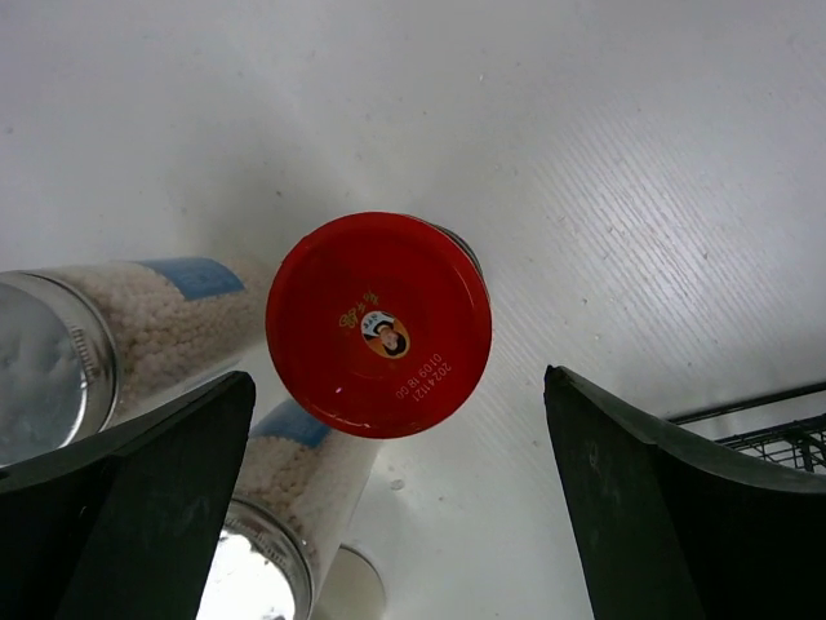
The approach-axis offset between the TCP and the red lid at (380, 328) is 0.8 centimeters.
